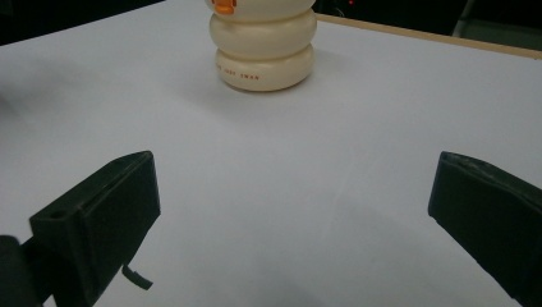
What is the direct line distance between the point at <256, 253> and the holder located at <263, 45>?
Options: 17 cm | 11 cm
17 cm
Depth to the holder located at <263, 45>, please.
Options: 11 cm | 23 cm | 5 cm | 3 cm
23 cm
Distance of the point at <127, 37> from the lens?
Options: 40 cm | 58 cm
40 cm
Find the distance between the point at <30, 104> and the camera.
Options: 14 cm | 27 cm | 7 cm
27 cm
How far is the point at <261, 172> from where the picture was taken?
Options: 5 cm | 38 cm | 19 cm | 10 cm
19 cm
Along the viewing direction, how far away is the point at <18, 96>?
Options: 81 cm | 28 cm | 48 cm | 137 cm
28 cm
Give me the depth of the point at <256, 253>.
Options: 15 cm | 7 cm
15 cm
